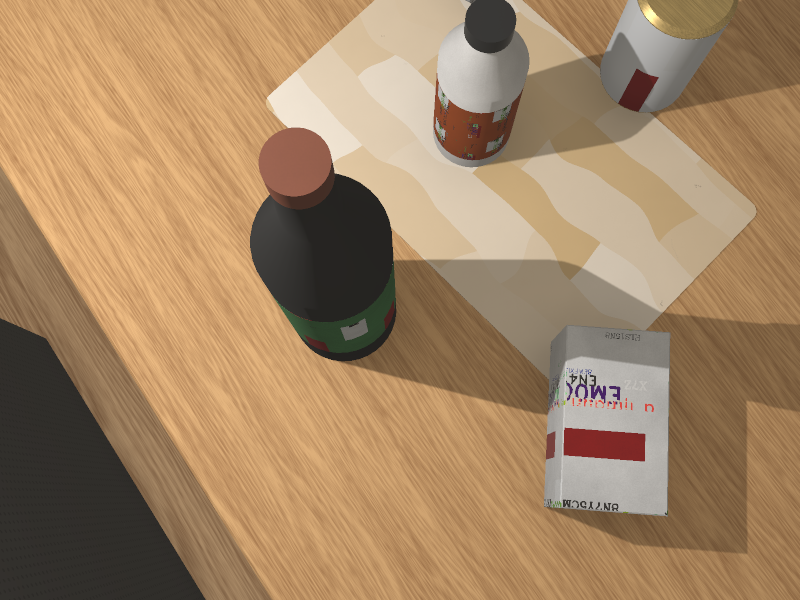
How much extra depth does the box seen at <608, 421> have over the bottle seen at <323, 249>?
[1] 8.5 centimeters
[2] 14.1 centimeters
2

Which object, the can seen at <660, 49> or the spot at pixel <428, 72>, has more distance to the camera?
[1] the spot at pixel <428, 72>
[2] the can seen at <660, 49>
1

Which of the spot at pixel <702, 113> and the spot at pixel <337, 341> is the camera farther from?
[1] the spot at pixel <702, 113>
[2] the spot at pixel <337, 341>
1

